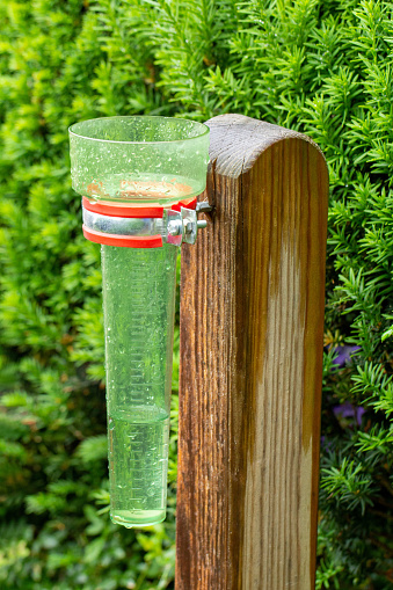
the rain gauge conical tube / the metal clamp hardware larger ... The rain gauge conical tube
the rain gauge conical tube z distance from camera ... 60.4 cm
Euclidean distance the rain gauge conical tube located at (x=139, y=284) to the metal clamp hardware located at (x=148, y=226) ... 3.9 cm
